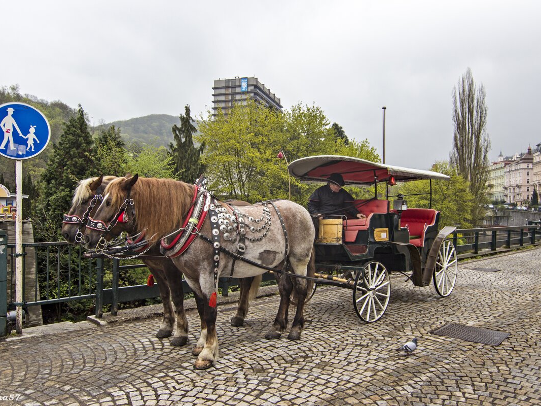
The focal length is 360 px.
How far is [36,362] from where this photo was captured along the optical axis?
3.62m

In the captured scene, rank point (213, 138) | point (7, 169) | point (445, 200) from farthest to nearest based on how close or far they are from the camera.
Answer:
point (7, 169)
point (445, 200)
point (213, 138)

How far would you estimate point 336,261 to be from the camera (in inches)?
224

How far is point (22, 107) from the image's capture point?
448cm

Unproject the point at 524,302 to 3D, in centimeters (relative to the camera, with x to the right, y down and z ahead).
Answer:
(450, 176, 624)

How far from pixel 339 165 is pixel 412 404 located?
3834mm

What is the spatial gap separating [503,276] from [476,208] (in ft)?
76.4

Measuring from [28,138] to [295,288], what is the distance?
3.86 meters

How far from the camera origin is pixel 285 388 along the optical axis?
306 cm

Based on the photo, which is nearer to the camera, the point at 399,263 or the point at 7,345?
the point at 7,345

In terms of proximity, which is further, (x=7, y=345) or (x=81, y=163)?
(x=81, y=163)

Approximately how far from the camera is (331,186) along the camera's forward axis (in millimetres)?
6049

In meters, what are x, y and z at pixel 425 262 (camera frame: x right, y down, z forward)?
(3.00, 1.15, 6.88)

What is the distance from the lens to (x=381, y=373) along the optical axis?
3369mm

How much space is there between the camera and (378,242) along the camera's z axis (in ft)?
18.3

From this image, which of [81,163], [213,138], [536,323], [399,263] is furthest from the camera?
[213,138]

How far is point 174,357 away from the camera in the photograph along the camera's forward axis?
3771 mm

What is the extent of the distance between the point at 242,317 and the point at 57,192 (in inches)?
444

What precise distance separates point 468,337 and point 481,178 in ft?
99.8

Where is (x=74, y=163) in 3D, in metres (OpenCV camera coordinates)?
(-7.69, -1.57, 14.19)

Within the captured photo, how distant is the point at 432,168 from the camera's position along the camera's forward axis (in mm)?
29928

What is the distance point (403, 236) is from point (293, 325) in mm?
2778

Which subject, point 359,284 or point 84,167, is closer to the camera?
point 359,284
